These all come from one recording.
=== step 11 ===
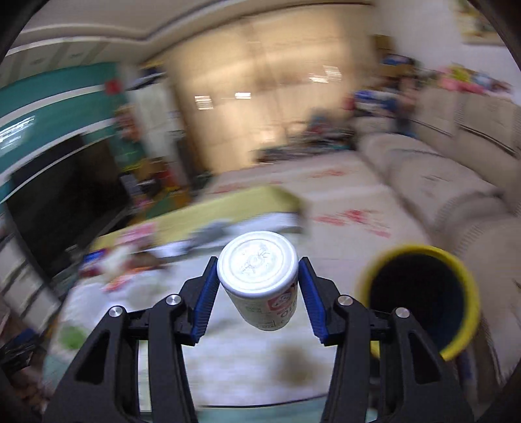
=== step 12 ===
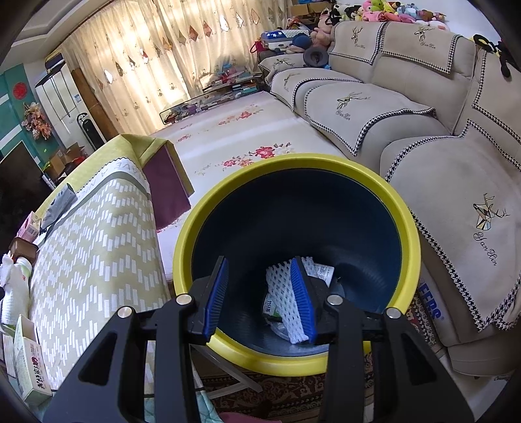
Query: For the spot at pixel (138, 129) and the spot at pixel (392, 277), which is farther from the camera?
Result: The spot at pixel (138, 129) is the farther one.
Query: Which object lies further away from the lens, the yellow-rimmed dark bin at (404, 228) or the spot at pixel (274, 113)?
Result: That's the spot at pixel (274, 113).
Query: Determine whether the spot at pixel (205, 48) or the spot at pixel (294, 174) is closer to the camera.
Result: The spot at pixel (294, 174) is nearer the lens.
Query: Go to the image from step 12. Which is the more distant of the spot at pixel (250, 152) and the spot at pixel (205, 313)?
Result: The spot at pixel (250, 152) is further away.
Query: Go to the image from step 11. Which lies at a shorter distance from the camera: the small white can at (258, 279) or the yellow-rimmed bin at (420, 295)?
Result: The small white can is the nearer one.
